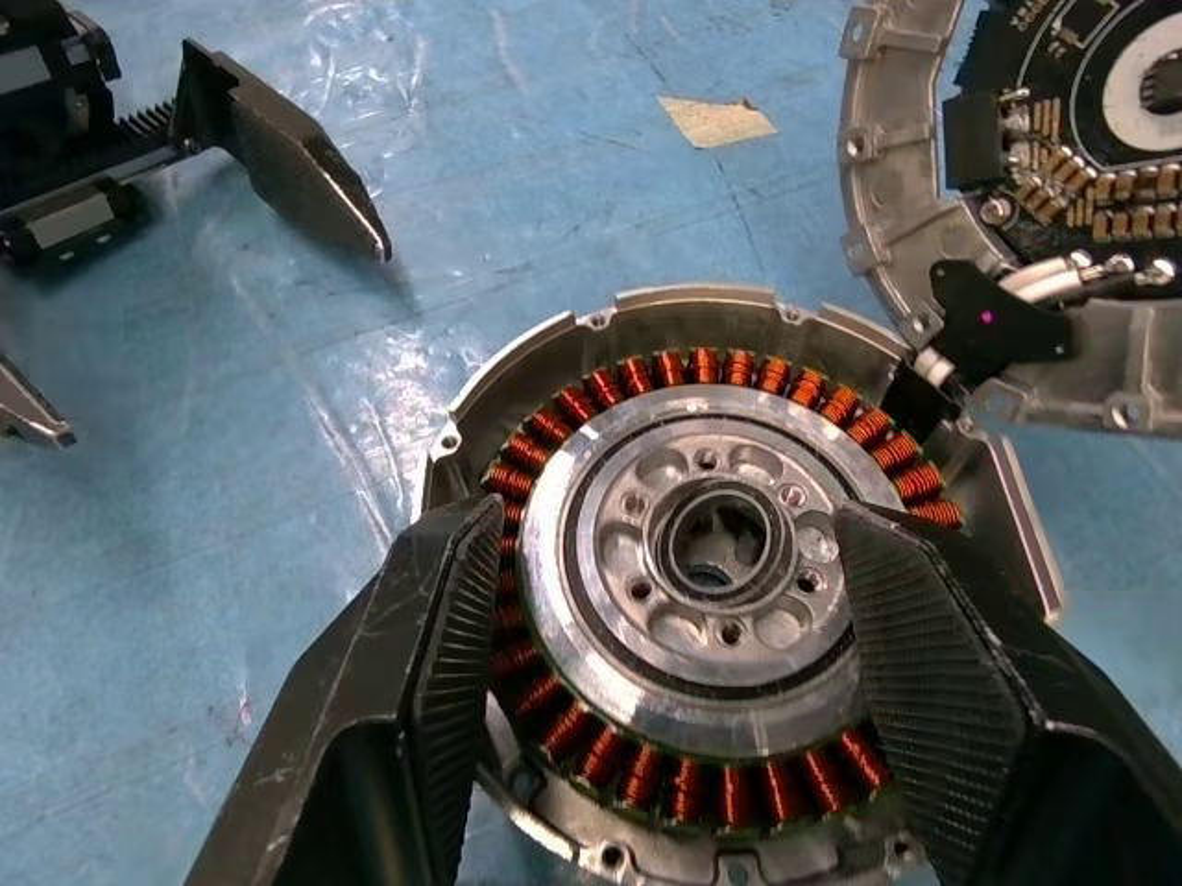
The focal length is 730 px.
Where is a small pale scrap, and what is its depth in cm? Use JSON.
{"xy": [719, 124], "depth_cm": 20.7}
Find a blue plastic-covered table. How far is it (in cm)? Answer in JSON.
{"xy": [224, 464], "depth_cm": 16.3}
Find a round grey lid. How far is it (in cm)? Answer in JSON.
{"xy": [1035, 222], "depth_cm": 10.5}
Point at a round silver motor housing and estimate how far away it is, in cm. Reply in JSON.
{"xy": [556, 370], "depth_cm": 12.7}
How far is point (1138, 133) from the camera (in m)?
0.09
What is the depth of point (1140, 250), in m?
0.10
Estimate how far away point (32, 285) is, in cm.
19.2
